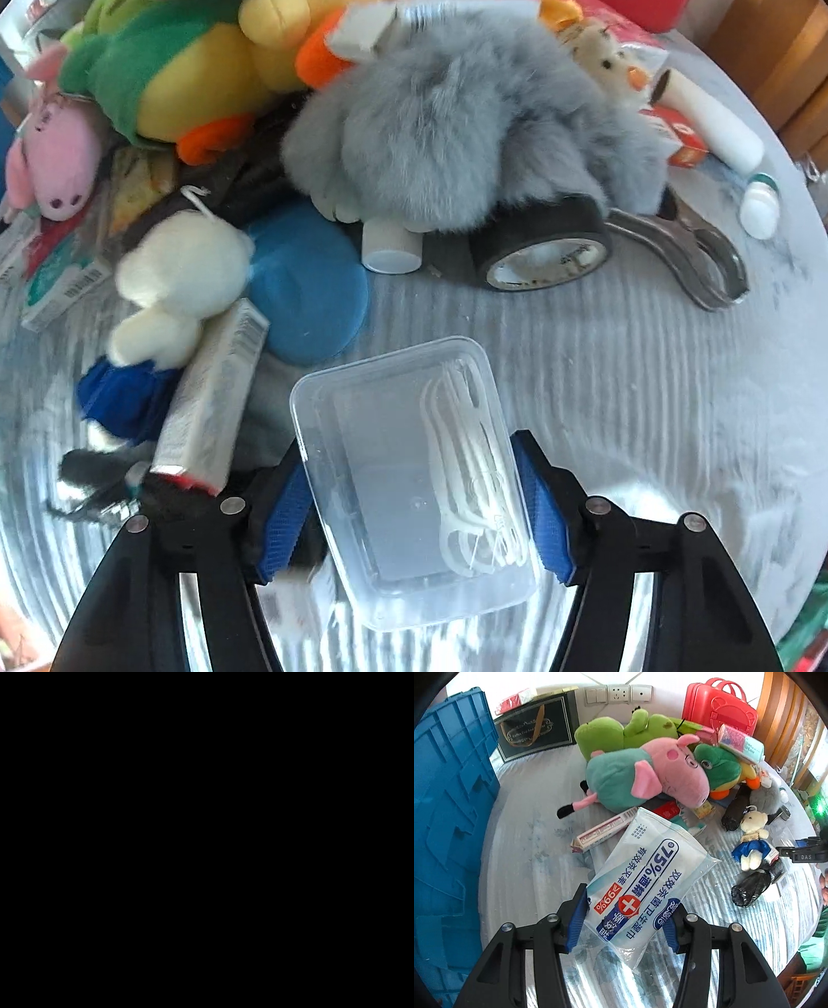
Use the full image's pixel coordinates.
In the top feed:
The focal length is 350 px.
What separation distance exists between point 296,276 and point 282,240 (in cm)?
2.0

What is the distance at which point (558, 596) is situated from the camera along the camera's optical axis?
0.391 feet

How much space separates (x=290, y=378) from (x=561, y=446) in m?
0.122

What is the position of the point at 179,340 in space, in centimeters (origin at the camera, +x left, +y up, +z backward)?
(9.0, -0.1, -11.2)

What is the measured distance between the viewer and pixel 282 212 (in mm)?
152

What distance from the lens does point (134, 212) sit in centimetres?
15.9

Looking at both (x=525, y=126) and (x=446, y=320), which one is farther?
(x=446, y=320)

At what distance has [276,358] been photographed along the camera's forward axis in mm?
142

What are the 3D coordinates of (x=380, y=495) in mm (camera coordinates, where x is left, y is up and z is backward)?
(10, -48, -97)

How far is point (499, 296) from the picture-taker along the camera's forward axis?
6.26 inches

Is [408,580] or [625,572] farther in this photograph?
[408,580]

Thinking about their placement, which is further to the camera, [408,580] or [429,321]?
[429,321]

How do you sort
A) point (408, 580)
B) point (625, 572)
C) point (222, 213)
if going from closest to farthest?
point (625, 572), point (408, 580), point (222, 213)

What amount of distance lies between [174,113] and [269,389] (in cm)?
14.9

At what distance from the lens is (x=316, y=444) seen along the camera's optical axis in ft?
0.332

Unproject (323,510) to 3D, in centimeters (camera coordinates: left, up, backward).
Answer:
(2.8, -5.4, -9.6)

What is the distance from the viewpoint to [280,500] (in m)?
0.076

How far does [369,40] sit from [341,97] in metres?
0.025

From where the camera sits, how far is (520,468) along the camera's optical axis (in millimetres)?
97

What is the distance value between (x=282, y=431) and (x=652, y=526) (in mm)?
135

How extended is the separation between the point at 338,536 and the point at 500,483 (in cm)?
5.3

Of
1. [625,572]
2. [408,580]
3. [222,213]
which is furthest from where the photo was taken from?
[222,213]

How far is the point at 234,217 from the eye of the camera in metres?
0.139
